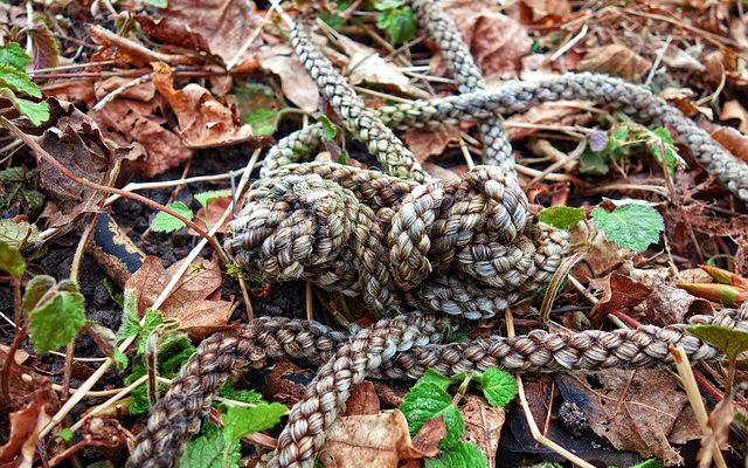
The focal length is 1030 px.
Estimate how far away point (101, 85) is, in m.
0.45
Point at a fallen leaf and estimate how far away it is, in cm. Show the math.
Position in the image: (629, 407)
Edges: (559, 376), (672, 428)
Apparent size = sqrt((672 - 559)^2 + (428 - 376)^2) = 124 px
True size ≈ 4.5 cm
Distance = focal length * true size / apparent size = 1030 * 4.5 / 124 = 37.4 cm
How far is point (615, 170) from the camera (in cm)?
46.9
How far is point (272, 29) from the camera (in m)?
0.50
